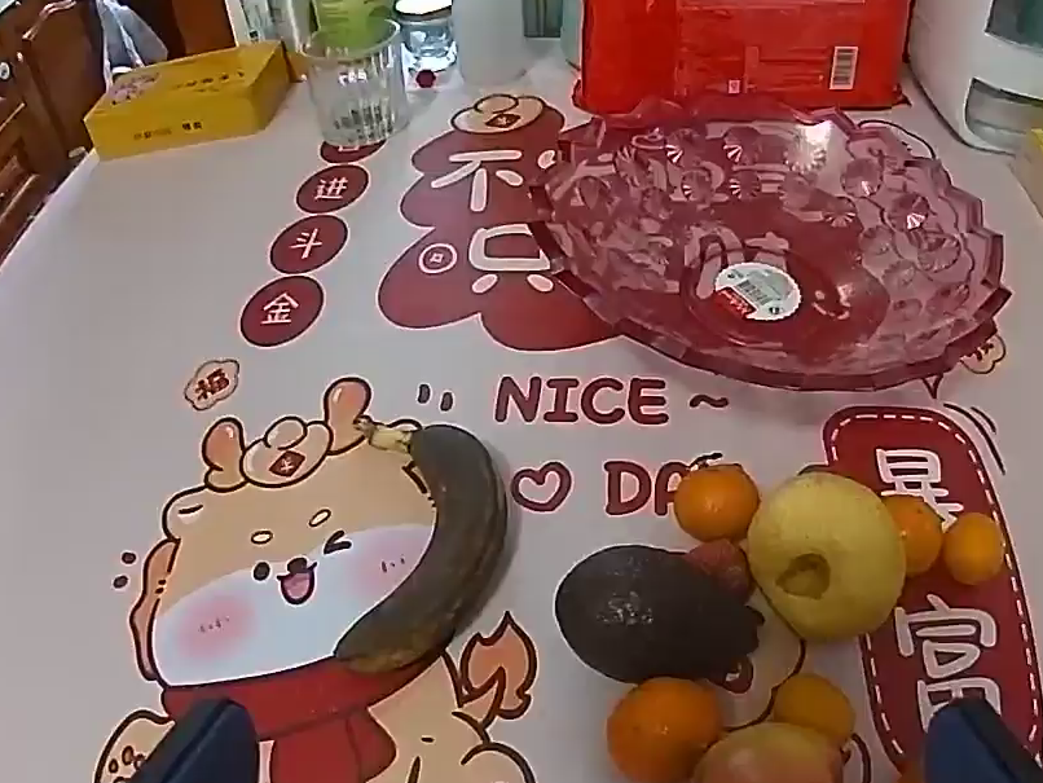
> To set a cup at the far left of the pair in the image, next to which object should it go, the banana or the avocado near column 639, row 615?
The banana.
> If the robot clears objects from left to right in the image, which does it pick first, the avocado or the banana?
The banana.
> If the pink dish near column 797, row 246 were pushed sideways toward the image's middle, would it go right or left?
Left.
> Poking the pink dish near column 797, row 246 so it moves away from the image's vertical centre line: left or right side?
Left.
